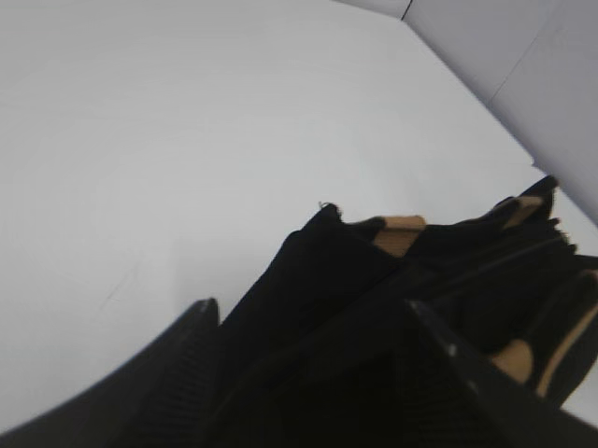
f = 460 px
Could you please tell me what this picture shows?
A crumpled black item, possibly fabric, with tan patches lies on a plain, pale grey surface, with dark, blurry shapes at the bottom of the view.

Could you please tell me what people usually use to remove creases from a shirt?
An iron

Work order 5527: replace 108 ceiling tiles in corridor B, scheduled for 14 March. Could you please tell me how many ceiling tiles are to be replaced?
The work order calls for 108 ceiling tiles to be replaced.

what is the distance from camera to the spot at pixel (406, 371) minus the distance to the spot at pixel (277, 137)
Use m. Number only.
-0.393

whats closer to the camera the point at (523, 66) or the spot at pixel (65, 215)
spot at pixel (65, 215)

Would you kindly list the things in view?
A black, fabric-like item with tan parts, a pale surface, and dark blurry shapes at the bottom edge.

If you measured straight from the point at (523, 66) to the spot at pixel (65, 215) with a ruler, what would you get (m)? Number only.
0.698

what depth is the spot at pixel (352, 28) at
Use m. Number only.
0.818

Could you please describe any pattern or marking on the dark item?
It is mostly plain black, with a few tan or light brown patches.

